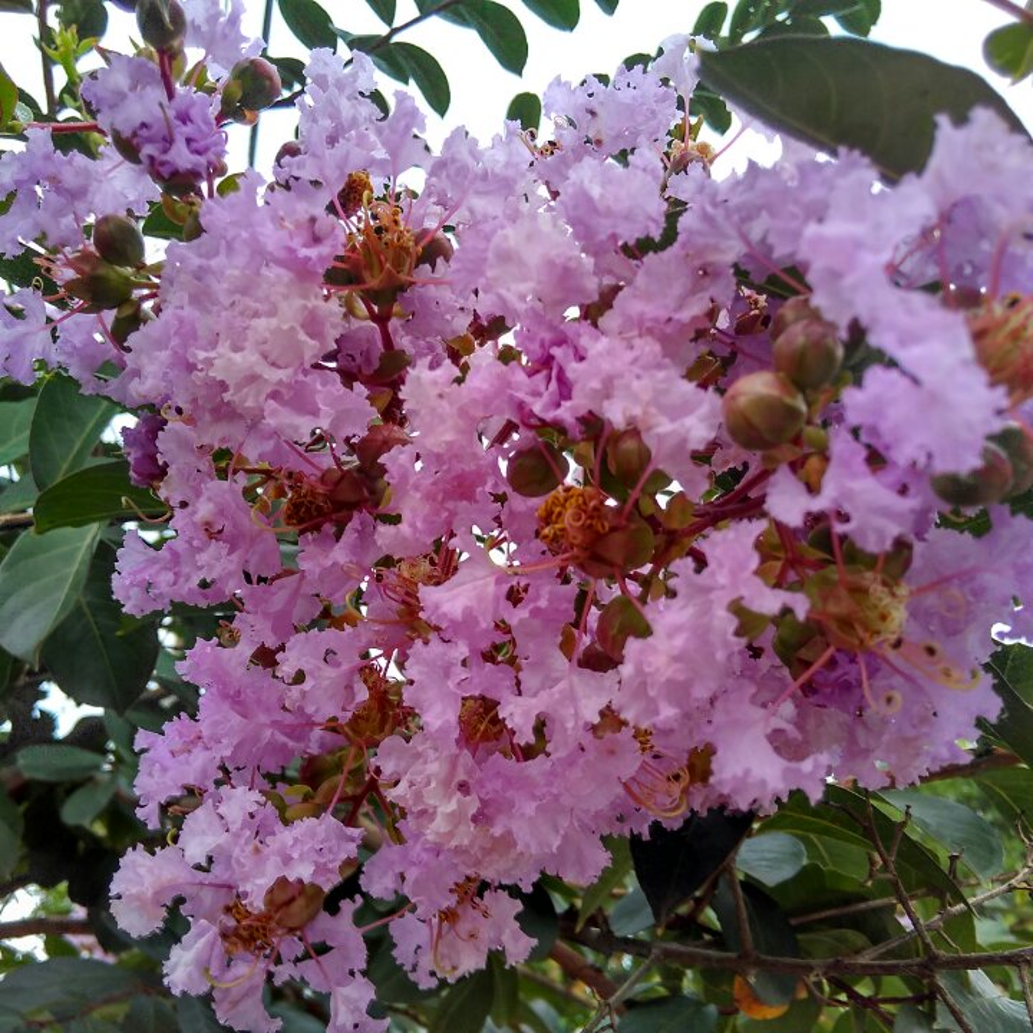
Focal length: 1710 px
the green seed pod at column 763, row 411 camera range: 19.8 centimetres.
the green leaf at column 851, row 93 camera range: 21.3 centimetres.
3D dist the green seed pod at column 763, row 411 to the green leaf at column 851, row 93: 4.5 centimetres.
